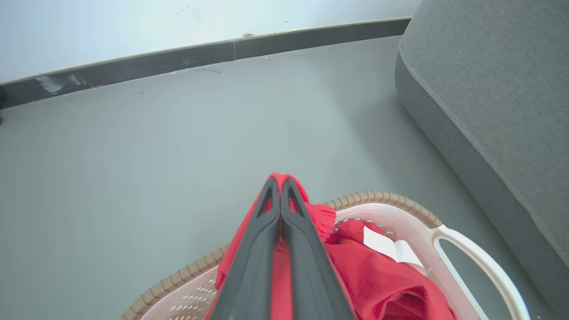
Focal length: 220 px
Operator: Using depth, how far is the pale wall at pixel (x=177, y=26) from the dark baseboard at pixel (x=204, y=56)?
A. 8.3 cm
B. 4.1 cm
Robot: A
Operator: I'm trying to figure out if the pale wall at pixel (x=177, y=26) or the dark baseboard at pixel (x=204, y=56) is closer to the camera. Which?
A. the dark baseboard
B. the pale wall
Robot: B
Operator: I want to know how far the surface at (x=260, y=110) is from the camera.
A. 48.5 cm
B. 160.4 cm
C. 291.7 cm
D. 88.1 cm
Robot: A
